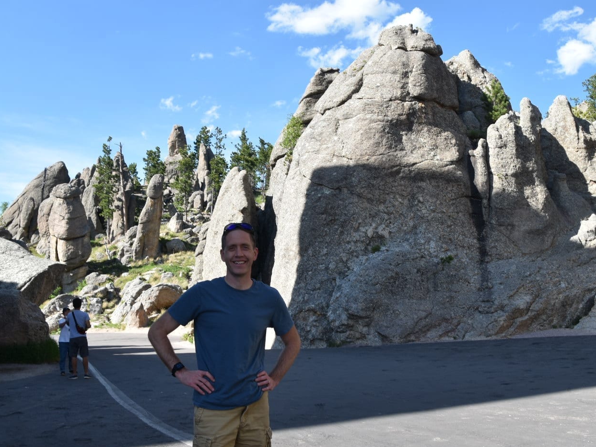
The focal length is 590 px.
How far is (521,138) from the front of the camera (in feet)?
70.1

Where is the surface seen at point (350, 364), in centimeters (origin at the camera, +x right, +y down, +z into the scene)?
(117, 312, 1298)

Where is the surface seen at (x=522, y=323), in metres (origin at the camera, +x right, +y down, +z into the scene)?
(6.77, 3.02, 17.61)

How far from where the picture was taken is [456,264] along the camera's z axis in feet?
62.8

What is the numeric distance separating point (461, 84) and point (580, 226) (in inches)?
370

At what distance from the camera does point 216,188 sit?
67737mm

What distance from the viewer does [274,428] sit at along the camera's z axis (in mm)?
6351

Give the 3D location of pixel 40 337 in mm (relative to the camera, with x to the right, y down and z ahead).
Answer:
(-6945, 3073, 15875)

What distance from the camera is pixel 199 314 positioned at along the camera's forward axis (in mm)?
3246

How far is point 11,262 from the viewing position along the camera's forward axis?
20804 mm

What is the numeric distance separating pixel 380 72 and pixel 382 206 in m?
5.50

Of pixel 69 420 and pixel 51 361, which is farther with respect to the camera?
pixel 51 361

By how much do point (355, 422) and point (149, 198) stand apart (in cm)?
4520

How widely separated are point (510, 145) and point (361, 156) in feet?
17.6

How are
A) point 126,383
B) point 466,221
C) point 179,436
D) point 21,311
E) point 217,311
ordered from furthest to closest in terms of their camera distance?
point 466,221, point 21,311, point 126,383, point 179,436, point 217,311

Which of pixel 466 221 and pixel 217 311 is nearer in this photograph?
pixel 217 311

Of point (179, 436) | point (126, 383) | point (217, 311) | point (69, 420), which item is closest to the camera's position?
point (217, 311)

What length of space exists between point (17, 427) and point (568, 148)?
23304 mm

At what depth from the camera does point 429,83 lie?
22.3m

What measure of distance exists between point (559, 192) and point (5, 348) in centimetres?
1930

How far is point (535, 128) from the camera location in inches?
867

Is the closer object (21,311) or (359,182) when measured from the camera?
(21,311)

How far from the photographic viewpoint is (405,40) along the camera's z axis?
23675 mm
